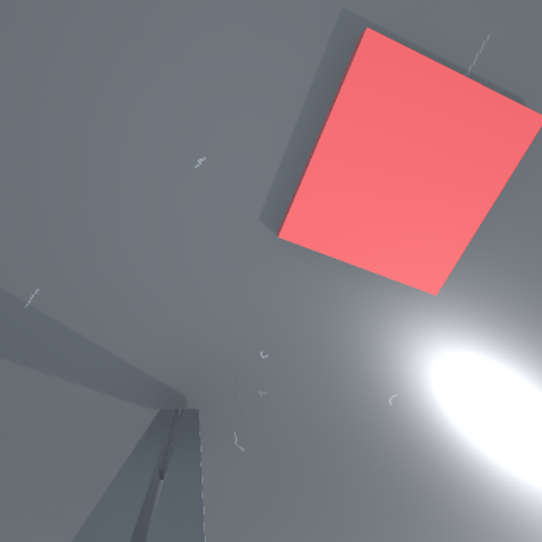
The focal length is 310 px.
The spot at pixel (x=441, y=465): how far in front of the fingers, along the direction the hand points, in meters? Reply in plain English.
In the pointing direction, the distance still to close between the jaws and the spot at pixel (x=441, y=465) is 0.009 meters.
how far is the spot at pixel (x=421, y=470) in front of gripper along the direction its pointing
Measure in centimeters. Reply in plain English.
Looking down the gripper's axis, the fingertips are behind the spot at pixel (x=421, y=470) by 0.9 centimeters.
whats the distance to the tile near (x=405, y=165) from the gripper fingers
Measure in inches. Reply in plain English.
The Euclidean distance from the gripper fingertips to the tile near (x=405, y=165) is 5.4 inches.
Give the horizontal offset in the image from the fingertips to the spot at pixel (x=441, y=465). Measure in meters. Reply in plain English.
The left/right gap between the gripper fingers and the spot at pixel (x=441, y=465) measures 0.133 meters to the right.
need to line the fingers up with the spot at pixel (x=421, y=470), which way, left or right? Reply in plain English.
To line up with the spot at pixel (x=421, y=470), the gripper must shift right.
